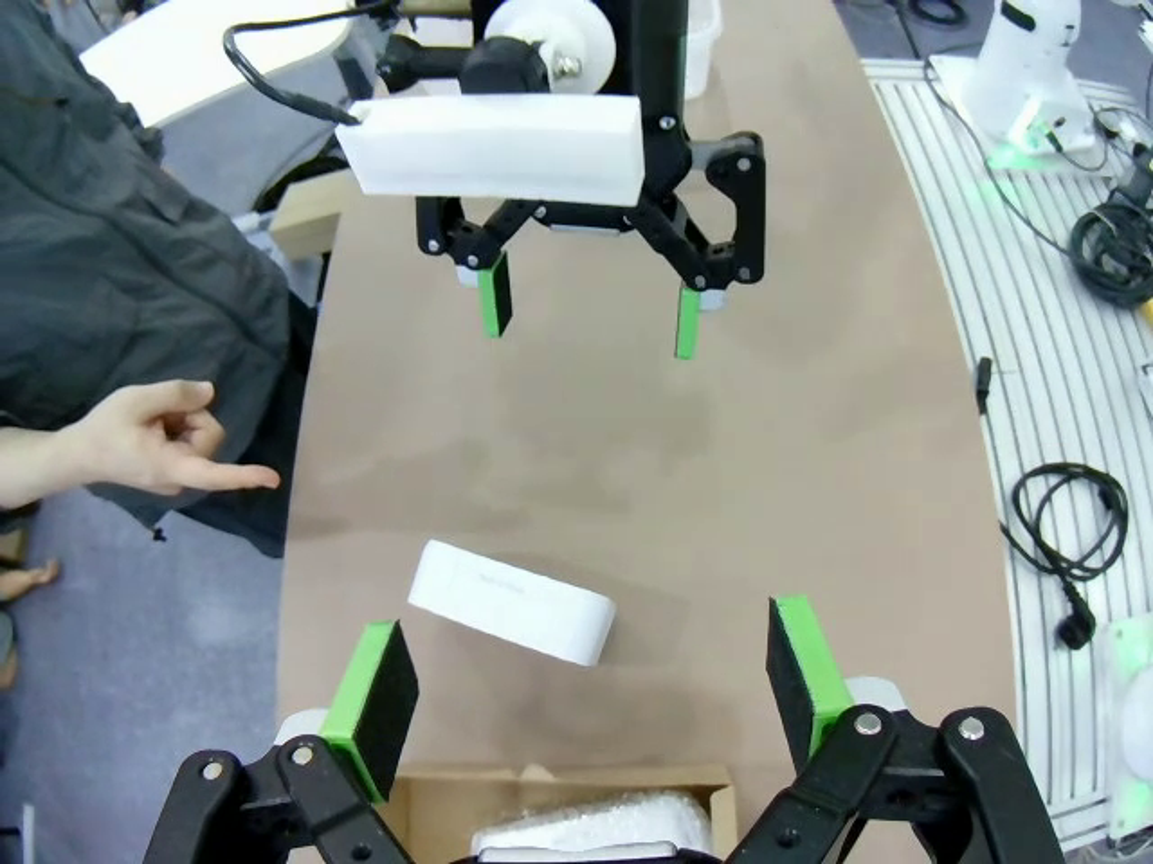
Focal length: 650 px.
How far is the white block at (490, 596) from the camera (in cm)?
44.2
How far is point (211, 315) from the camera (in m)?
0.606
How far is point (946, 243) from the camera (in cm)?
68.2
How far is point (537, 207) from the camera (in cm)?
25.3
